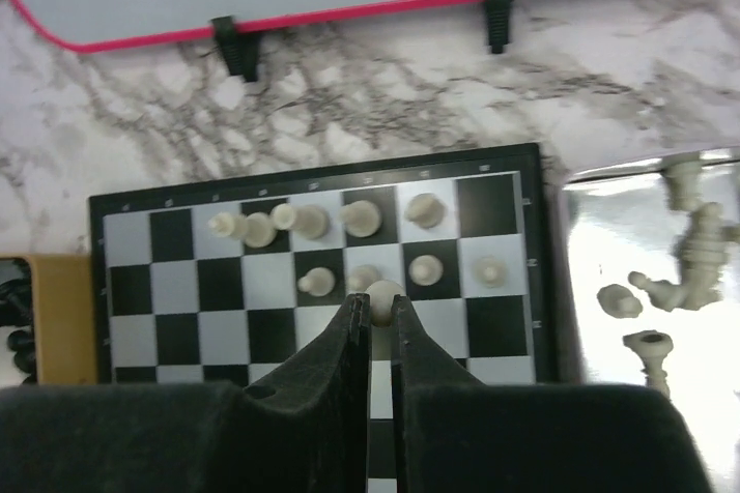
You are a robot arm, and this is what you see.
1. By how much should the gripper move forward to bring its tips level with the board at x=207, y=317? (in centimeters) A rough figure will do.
That'd be 6 centimeters.
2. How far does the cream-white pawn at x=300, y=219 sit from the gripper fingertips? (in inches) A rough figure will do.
Approximately 4 inches.
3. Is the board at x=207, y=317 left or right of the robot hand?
For the board at x=207, y=317, it's left.
